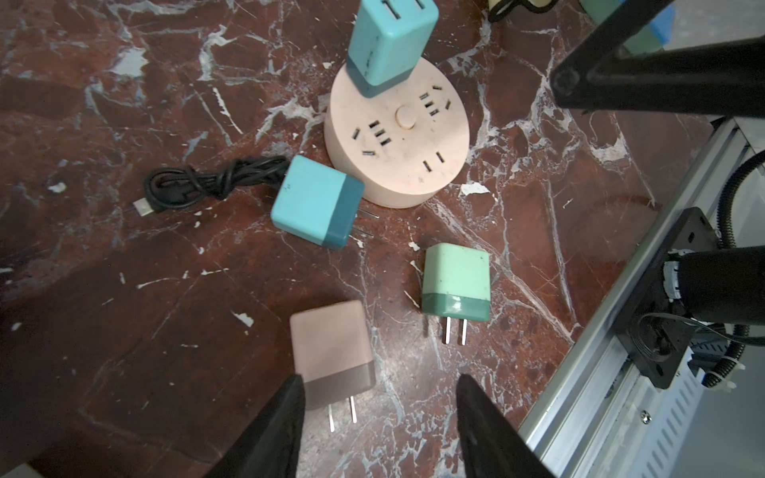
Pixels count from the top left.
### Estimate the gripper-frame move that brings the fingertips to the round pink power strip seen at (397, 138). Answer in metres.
right by 0.011 m, up by 0.063 m and forward by 0.121 m

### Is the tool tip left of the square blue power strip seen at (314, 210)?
nope

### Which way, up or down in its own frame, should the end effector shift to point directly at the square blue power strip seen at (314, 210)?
up

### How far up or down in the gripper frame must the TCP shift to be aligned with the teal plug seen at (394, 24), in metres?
up by 0.117 m

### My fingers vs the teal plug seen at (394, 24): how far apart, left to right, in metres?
right by 0.007 m

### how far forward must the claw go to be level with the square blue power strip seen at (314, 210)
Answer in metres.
about 0.080 m

